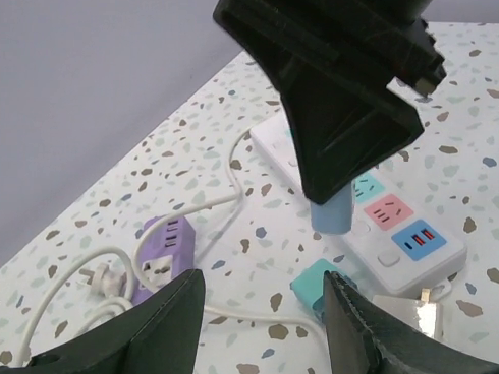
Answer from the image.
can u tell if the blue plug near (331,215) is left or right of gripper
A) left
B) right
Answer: B
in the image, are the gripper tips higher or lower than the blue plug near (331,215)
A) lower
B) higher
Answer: A
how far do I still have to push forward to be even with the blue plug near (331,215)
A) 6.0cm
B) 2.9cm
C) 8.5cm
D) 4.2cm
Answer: C
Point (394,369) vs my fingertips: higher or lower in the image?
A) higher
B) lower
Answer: B
